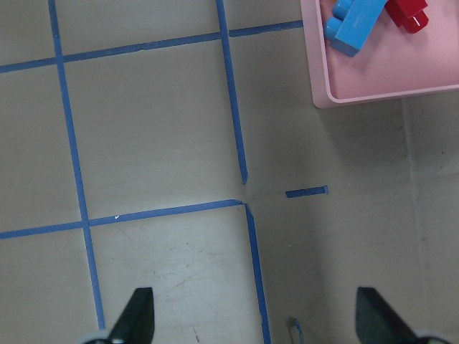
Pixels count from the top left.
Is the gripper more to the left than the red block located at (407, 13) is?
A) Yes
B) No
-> A
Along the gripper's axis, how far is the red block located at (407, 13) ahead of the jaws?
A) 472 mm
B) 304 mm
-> B
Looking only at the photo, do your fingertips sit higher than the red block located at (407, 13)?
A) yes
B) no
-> B
